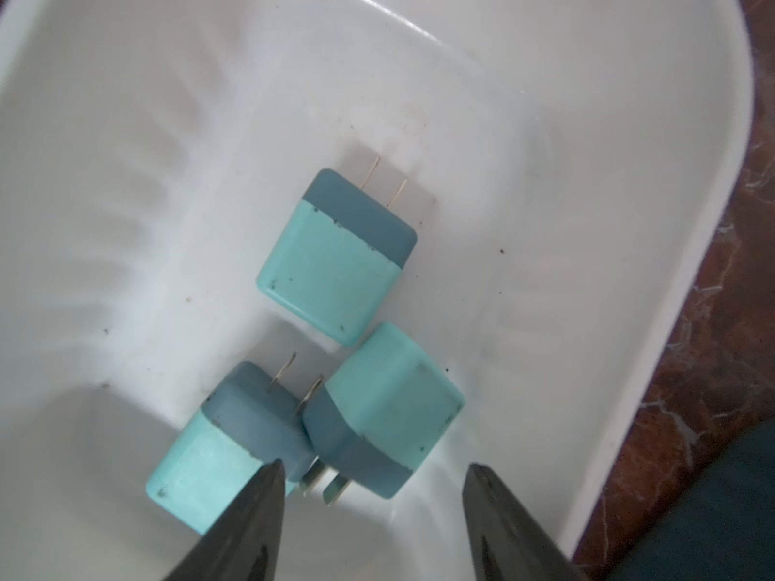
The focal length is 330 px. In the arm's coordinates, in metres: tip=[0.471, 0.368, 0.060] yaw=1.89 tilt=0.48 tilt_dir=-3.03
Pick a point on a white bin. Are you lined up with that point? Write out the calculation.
White bin: at (647, 166)
Going straight down, the gripper lands at: (368, 448)
Gap right in the image ≈ 0.085 m
Gap up in the image ≈ 0.089 m
Image right, in the arm's axes = (cos(yaw), sin(yaw)) = (cos(1.89), sin(1.89)) = (-0.314, 0.949)
Image up, in the arm's axes = (-sin(yaw), cos(yaw)) = (-0.949, -0.314)
Move = gap right × image right + gap up × image up = 0.085 × (-0.314, 0.949) + 0.089 × (-0.949, -0.314) = (-0.111, 0.053) m
New position = tip + move = (0.471, 0.368) + (-0.111, 0.053) = (0.360, 0.421) m
Length of the move = √((-0.111)² + 0.053²) = 0.123 m
Lined up (within 0.02 m)? 0.123 ≥ 0.02, so no
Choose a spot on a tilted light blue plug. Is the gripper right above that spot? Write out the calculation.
Tilted light blue plug: at (389, 402)
Going straight down, the gripper lands at: (368, 448)
Gap right in the image ≈ 0.007 m
Gap up in the image ≈ 0.016 m
Image right, in the arm's axes = (cos(yaw), sin(yaw)) = (cos(1.89), sin(1.89)) = (-0.314, 0.949)
Image up, in the arm's axes = (-sin(yaw), cos(yaw)) = (-0.949, -0.314)
Move = gap right × image right + gap up × image up = 0.007 × (-0.314, 0.949) + 0.016 × (-0.949, -0.314) = (-0.017, 0.002) m
New position = tip + move = (0.471, 0.368) + (-0.017, 0.002) = (0.454, 0.370) m
Length of the move = √((-0.017)² + 0.002²) = 0.017 m
Lined up (within 0.02 m)? 0.017 < 0.02, so yes
